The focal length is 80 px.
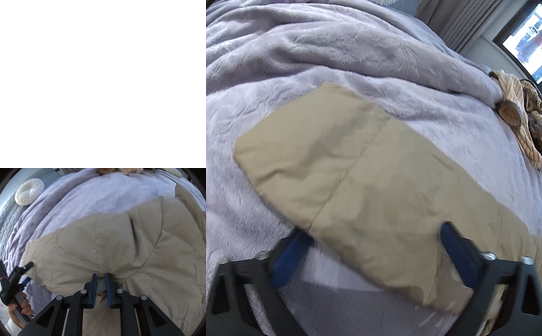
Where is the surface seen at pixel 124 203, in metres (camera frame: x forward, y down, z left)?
(0.175, -0.146, -0.065)

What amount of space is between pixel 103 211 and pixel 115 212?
3.2 centimetres

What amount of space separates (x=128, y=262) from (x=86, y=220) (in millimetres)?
119

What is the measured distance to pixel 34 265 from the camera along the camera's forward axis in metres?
0.167

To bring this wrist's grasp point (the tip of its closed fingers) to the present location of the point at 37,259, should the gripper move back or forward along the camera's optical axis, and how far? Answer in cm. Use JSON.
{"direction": "forward", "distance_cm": 3.6}

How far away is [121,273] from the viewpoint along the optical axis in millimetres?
116

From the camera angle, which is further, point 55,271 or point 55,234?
point 55,234

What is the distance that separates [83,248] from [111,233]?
0.179 feet

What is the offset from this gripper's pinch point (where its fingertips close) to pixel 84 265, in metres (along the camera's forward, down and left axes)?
(0.003, -0.022, 0.029)

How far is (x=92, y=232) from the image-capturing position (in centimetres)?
13.5

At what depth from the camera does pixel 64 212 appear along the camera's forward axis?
0.266m

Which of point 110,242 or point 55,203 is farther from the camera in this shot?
point 55,203

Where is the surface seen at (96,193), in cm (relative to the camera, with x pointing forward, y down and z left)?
(23.7, -24.5, 1.7)

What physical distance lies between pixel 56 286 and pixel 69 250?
7.8 cm

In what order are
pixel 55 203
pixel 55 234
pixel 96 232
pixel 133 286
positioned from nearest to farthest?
pixel 133 286 → pixel 96 232 → pixel 55 234 → pixel 55 203

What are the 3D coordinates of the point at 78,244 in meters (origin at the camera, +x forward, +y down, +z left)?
(0.140, -0.023, 0.041)

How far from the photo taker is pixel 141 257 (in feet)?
0.359

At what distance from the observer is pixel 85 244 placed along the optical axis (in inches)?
5.36

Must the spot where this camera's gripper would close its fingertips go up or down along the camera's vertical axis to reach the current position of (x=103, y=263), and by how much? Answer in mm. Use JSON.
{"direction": "up", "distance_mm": 26}

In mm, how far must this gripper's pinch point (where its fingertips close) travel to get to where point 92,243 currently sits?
61

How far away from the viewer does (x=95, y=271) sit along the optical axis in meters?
0.125

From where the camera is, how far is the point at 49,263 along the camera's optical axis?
0.499 feet

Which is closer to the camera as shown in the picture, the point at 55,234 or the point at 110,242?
the point at 110,242

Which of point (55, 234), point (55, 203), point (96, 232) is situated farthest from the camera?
point (55, 203)

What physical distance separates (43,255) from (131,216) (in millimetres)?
222

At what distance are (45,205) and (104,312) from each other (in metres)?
0.463

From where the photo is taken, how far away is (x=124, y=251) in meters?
0.113
